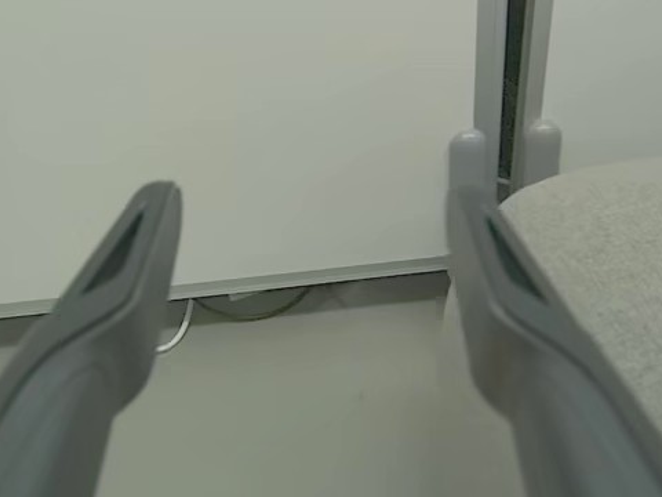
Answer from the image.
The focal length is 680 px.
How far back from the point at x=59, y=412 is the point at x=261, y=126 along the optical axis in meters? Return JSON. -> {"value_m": 0.614}
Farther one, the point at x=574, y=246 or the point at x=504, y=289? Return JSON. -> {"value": "point at x=574, y=246"}
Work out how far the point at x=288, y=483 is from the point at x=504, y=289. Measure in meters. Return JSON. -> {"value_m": 0.624}
